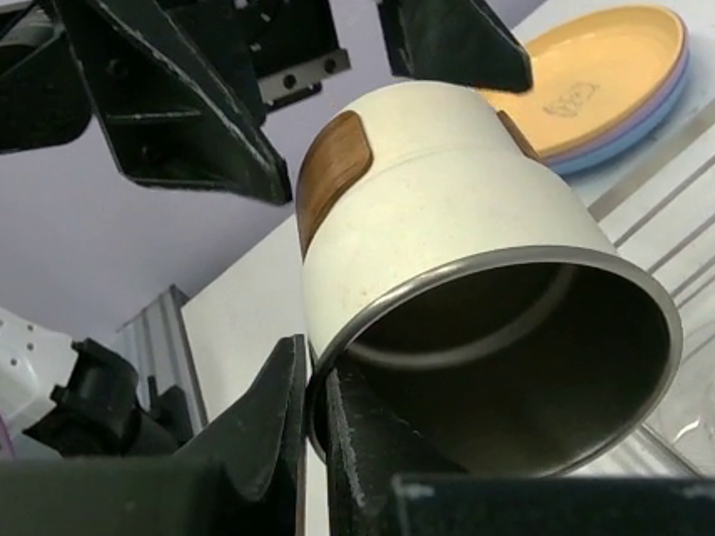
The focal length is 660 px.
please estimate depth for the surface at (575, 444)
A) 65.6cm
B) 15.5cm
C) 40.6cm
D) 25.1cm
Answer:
B
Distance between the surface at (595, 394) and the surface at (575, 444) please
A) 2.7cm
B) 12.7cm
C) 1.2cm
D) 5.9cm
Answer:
C
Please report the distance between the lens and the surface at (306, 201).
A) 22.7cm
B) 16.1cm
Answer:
B
